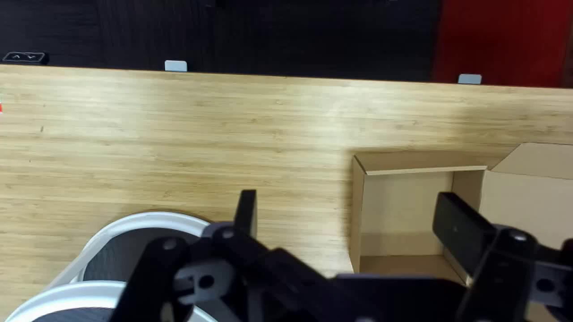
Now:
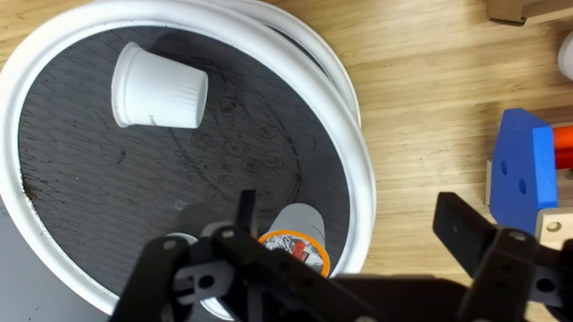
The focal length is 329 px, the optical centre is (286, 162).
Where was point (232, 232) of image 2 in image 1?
on the gripper
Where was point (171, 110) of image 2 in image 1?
out of view
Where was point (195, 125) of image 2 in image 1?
out of view
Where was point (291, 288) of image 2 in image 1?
on the gripper
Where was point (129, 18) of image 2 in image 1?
hidden
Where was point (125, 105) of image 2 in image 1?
out of view
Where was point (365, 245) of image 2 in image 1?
out of view
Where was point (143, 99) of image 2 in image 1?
out of view
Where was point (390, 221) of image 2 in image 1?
out of view
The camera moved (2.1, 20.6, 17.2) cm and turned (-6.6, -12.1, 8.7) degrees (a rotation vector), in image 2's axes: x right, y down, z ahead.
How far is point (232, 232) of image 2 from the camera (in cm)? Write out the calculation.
In image 1: it moves with the camera, so can't triangulate
Estimated depth ≈ 11.5 cm
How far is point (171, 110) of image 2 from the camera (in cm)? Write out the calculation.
In image 1: out of view, so can't triangulate
Estimated depth ≈ 18.7 cm
